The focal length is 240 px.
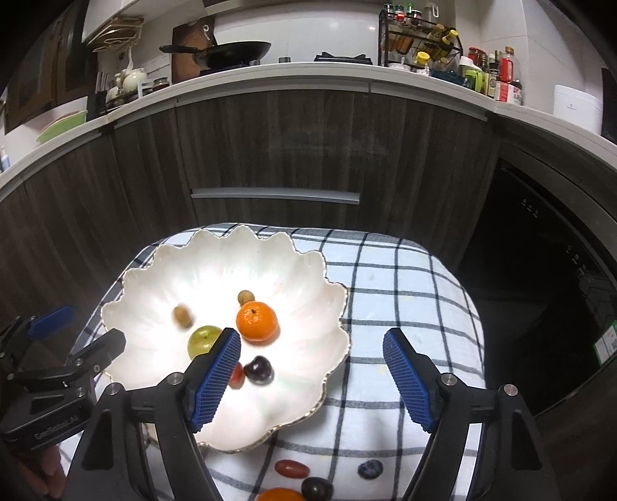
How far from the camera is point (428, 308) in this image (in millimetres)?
290

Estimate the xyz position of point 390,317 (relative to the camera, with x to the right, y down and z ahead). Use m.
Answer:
(0.099, 0.066, 0.285)

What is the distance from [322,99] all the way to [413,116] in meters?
0.244

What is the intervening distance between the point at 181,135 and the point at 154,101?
0.166m

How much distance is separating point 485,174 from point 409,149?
26.1 cm

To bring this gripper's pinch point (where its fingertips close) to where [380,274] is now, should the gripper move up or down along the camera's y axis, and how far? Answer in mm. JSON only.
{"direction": "up", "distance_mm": 23}

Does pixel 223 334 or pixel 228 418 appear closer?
pixel 223 334

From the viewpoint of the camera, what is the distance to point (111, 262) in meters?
0.734

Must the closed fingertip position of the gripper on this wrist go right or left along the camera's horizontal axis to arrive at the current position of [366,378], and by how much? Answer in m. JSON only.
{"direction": "right", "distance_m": 0.056}

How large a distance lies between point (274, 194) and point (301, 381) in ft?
2.019

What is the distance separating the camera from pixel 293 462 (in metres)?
0.152

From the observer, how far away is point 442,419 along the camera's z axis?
5.3 centimetres

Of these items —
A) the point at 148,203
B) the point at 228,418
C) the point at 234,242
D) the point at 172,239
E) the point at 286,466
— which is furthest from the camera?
the point at 148,203

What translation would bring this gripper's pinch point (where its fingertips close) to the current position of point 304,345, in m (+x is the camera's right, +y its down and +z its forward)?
(-0.009, 0.049, 0.114)

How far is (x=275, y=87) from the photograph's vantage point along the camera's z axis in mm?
495

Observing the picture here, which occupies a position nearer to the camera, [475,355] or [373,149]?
[475,355]

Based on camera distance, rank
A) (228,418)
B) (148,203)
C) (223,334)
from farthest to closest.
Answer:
(148,203)
(228,418)
(223,334)

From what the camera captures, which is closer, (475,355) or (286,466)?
(286,466)

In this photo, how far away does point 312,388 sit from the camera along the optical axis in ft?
0.587

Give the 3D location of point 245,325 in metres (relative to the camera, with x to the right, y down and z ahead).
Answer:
(-0.071, 0.063, 0.239)

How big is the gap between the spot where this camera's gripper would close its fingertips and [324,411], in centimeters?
12.8

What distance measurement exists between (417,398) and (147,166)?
98.3 cm

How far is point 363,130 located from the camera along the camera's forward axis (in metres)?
0.552

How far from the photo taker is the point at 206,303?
294mm

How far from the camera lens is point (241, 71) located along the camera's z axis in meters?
0.446

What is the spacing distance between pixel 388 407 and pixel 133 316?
31.0 centimetres

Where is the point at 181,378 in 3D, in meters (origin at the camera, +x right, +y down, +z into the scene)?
(-0.047, 0.041, 0.070)
